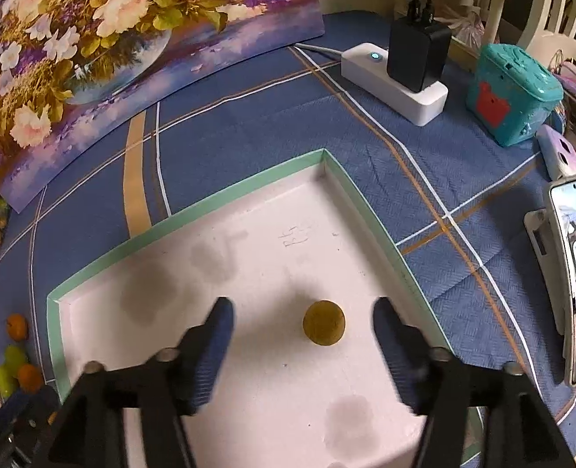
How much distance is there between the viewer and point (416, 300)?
0.462 feet

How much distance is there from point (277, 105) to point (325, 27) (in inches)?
8.29

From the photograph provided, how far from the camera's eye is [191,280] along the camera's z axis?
19.1 centimetres

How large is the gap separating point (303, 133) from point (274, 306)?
0.149 m

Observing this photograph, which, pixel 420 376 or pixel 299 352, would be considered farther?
pixel 299 352

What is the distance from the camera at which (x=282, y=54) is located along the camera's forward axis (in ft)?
0.972

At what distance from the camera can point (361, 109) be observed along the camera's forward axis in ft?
0.766

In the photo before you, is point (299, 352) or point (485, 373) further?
point (299, 352)

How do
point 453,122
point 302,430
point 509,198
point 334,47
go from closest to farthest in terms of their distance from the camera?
point 302,430
point 509,198
point 453,122
point 334,47

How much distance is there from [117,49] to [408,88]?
337mm

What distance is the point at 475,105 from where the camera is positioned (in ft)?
0.661

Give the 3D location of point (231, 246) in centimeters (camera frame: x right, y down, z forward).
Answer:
(-4.2, 0.9, 19.6)

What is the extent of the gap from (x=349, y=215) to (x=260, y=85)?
0.627 feet

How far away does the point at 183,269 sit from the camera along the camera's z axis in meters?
0.195

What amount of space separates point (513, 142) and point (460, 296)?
173mm

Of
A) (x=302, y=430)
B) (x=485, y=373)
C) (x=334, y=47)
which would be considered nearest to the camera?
(x=485, y=373)

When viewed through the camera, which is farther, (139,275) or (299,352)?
(139,275)

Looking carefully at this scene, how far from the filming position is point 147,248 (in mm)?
195

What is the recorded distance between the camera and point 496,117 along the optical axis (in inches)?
7.13

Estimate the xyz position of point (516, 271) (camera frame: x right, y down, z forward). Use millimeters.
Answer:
(175, 30, 150)

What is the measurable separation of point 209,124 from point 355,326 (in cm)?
23.1

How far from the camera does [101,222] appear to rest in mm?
228

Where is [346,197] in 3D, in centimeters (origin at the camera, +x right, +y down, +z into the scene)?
(4.1, -2.5, 18.4)
